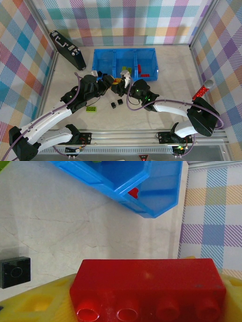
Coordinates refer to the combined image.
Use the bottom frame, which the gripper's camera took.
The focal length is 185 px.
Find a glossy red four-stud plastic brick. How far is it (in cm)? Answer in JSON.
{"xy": [147, 284], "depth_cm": 7.4}
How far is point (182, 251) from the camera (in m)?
0.811
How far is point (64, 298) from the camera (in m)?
0.071
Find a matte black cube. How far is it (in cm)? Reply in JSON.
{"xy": [14, 272], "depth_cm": 22.9}
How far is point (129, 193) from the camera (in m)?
0.429
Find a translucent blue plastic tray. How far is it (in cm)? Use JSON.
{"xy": [156, 164], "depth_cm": 50.8}
